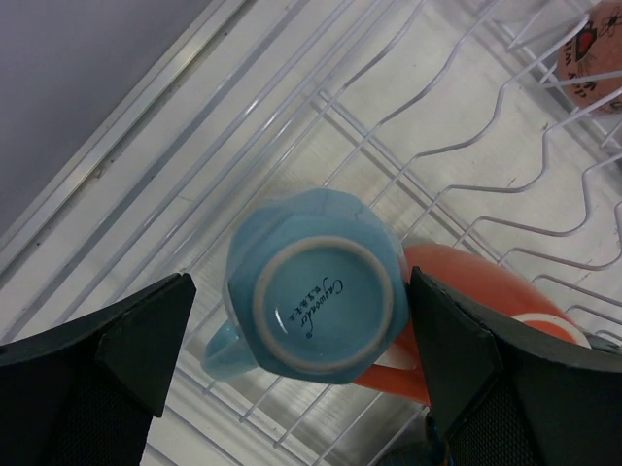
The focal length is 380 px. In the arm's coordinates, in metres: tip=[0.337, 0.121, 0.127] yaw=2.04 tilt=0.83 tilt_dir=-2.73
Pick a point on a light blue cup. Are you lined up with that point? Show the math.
Light blue cup: pixel (316, 285)
Where the gripper would land if it went straight down: (296, 298)
Error right in the image: about 0.006 m
Error up in the image: about 0.008 m
Image right, in the arm's axes = (cos(yaw), sin(yaw)) = (cos(2.04), sin(2.04)) = (-0.452, 0.892)
Image up, in the arm's axes = (-sin(yaw), cos(yaw)) = (-0.892, -0.452)
Move = error right * image right + error up * image up = 0.006 * (-0.452, 0.892) + 0.008 * (-0.892, -0.452) = (-0.010, 0.002) m
New position = tip + move = (0.337, 0.121) + (-0.010, 0.002) = (0.327, 0.123) m
Distance to move = sqrt((-0.010)^2 + 0.002^2) = 0.010 m
Lined up (within 0.02 m)? 0.010 < 0.02, so yes
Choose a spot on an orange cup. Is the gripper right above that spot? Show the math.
Orange cup: pixel (486, 292)
Where the gripper would land if it went straight down: (296, 298)
Error right in the image: about 0.078 m
Error up in the image: about 0.002 m
Image right, in the arm's axes = (cos(yaw), sin(yaw)) = (cos(2.04), sin(2.04)) = (-0.452, 0.892)
Image up, in the arm's axes = (-sin(yaw), cos(yaw)) = (-0.892, -0.452)
Move = error right * image right + error up * image up = 0.078 * (-0.452, 0.892) + 0.002 * (-0.892, -0.452) = (-0.037, 0.069) m
New position = tip + move = (0.337, 0.121) + (-0.037, 0.069) = (0.300, 0.190) m
Distance to move = sqrt((-0.037)^2 + 0.069^2) = 0.078 m
Lined up (within 0.02 m)? 0.078 >= 0.02, so no
